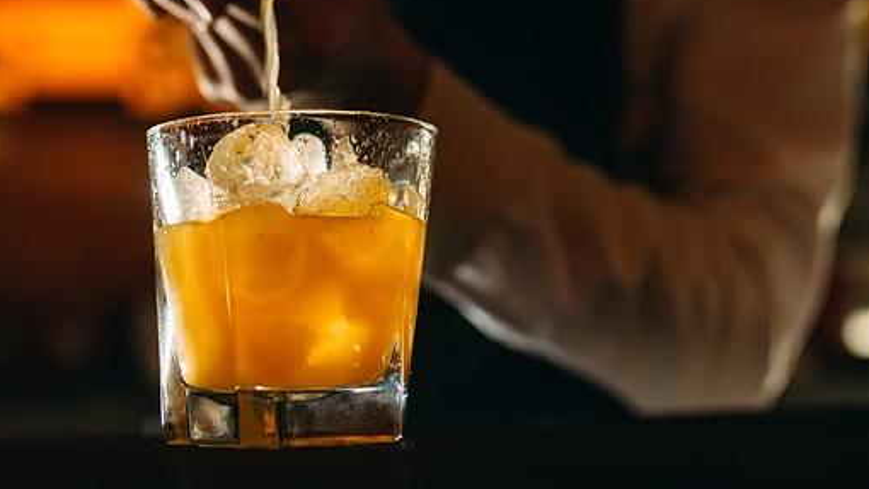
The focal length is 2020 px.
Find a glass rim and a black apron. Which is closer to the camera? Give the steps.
Glass rim: at (292, 115), depth: about 63.9 cm
Black apron: at (523, 58), depth: about 115.0 cm
Compare the depths: 63.9 < 115.0
Closer: glass rim
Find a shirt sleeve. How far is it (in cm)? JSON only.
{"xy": [718, 149], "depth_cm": 110.2}
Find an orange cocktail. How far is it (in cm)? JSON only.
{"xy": [288, 275], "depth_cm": 64.0}
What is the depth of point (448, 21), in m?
1.153
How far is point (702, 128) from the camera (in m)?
1.106
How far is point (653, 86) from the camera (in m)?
1.161
